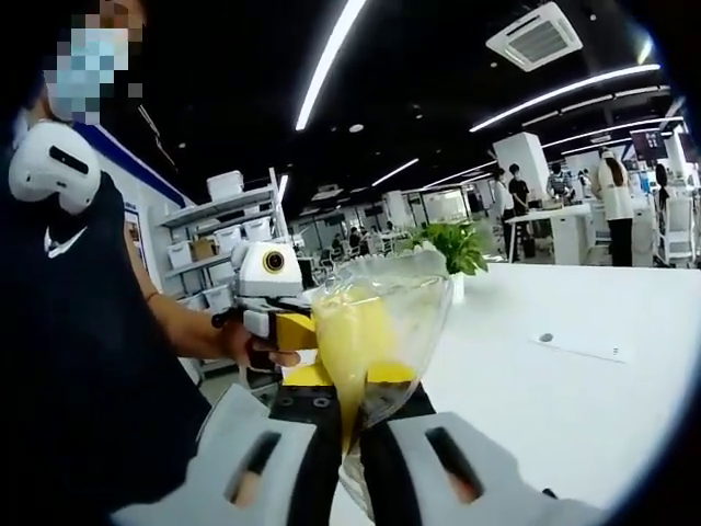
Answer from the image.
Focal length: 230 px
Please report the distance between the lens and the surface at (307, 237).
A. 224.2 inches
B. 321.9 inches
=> A
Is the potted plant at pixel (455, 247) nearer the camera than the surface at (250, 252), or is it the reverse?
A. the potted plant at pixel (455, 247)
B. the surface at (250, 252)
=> B
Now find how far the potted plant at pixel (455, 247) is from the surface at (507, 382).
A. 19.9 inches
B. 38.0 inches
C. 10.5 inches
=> A
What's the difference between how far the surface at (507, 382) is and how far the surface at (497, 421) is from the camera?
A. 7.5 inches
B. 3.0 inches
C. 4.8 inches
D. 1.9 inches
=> B
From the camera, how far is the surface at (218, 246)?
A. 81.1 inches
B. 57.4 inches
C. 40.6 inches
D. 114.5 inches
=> A
